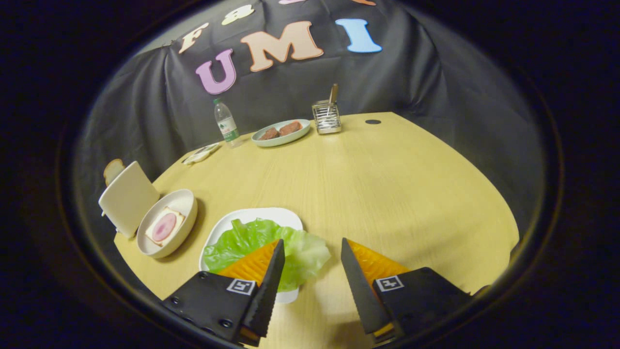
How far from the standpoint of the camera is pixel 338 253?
6.42 inches

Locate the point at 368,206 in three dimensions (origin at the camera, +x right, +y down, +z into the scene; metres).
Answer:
(0.077, 0.042, 0.215)

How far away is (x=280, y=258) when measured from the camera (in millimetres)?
120

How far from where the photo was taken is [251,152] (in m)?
0.486

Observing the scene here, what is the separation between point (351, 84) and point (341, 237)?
768mm

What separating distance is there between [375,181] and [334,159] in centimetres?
11.9

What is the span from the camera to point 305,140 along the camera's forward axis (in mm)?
471

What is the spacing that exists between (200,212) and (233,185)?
4.23 inches

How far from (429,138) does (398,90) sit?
43.3cm

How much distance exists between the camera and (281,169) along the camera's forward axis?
350 mm

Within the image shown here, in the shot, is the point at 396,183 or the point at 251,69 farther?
the point at 251,69

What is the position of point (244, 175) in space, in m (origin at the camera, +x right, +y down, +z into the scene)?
(-0.169, -0.014, 0.363)

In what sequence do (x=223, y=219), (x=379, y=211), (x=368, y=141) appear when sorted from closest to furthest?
(x=379, y=211), (x=223, y=219), (x=368, y=141)

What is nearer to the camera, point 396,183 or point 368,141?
point 396,183

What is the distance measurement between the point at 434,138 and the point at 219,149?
0.823 m

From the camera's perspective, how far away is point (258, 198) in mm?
279

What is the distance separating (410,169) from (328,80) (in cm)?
66.1

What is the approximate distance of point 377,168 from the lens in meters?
0.285

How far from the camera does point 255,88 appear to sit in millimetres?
682

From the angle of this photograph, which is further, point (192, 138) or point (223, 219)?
point (192, 138)

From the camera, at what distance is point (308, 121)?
1.766ft

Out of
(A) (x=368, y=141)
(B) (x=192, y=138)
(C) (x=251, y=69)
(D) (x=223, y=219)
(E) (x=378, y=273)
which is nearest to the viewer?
(E) (x=378, y=273)

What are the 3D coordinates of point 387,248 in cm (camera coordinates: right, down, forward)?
(8.4, 8.9, 15.2)
